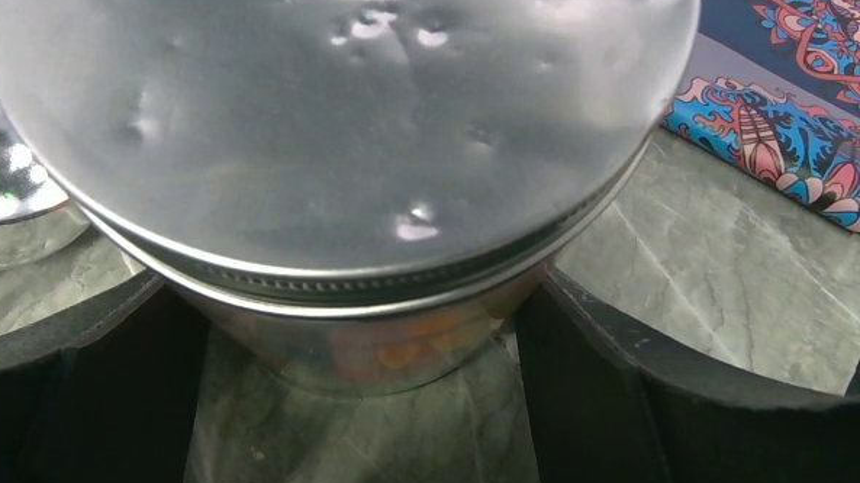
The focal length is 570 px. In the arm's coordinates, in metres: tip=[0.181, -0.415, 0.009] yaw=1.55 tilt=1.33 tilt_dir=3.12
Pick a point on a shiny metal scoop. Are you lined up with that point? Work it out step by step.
Shiny metal scoop: pixel (0, 215)
Spot straight below the gripper: (371, 261)
Error right in the picture ≈ -0.093 m
Error up in the picture ≈ 0.006 m
Picture right, in the arm's axes = (cos(yaw), sin(yaw)) = (cos(1.55), sin(1.55)) = (0.021, 1.000)
Picture up, in the arm's axes = (-sin(yaw), cos(yaw)) = (-1.000, 0.021)
Move = error right * picture right + error up * picture up = -0.093 * (0.021, 1.000) + 0.006 * (-1.000, 0.021) = (-0.008, -0.093) m
Goal = tip + move = (0.181, -0.415) + (-0.008, -0.093) = (0.173, -0.508) m
Distance to move = sqrt((-0.008)^2 + (-0.093)^2) = 0.093 m
Lined up (within 0.02 m)? 0.093 >= 0.02, so no
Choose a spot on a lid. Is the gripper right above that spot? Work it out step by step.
Lid: pixel (311, 60)
Spot straight below the gripper: (371, 261)
Error right in the picture ≈ -0.006 m
Error up in the picture ≈ -0.010 m (as if seen from straight overhead; perspective puts the point's pixel above the landing spot)
Picture right, in the arm's axes = (cos(yaw), sin(yaw)) = (cos(1.55), sin(1.55)) = (0.021, 1.000)
Picture up, in the arm's axes = (-sin(yaw), cos(yaw)) = (-1.000, 0.021)
Move = error right * picture right + error up * picture up = -0.006 * (0.021, 1.000) + (-0.010) * (-1.000, 0.021) = (0.010, -0.006) m
Goal = tip + move = (0.181, -0.415) + (0.010, -0.006) = (0.191, -0.421) m
Distance to move = sqrt(0.010^2 + (-0.006)^2) = 0.012 m
Lined up (within 0.02 m)? 0.012 < 0.02, so yes
